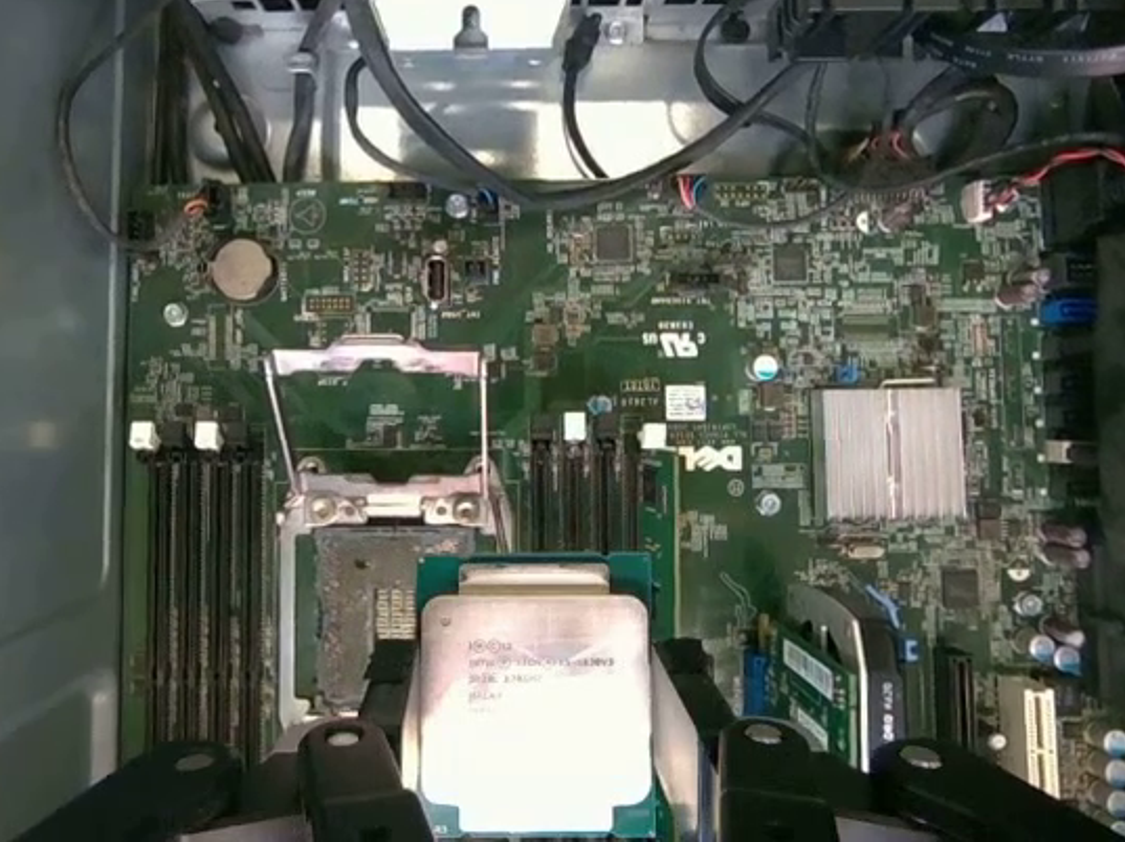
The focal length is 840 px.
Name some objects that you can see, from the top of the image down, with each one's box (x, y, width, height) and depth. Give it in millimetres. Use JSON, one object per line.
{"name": "black cable", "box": [561, 13, 49, 167], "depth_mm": 283}
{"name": "black cable", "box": [895, 67, 125, 96], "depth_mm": 268}
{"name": "green motherboard", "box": [124, 184, 951, 572], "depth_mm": 273}
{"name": "silver heatsink", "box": [813, 387, 153, 135], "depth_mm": 258}
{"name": "black memory slot", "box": [591, 415, 29, 138], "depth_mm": 265}
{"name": "black memory slot", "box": [526, 417, 27, 134], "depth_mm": 267}
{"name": "black memory slot", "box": [614, 431, 27, 120], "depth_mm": 264}
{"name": "black memory slot", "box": [561, 442, 30, 109], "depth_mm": 266}
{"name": "black memory slot", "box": [174, 452, 29, 287], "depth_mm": 270}
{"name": "black memory slot", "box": [147, 455, 27, 291], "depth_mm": 266}
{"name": "black memory slot", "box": [209, 455, 26, 286], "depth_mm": 269}
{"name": "black memory slot", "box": [235, 455, 31, 310], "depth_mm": 266}
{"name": "metal CPU socket", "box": [419, 595, 233, 239], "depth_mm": 153}

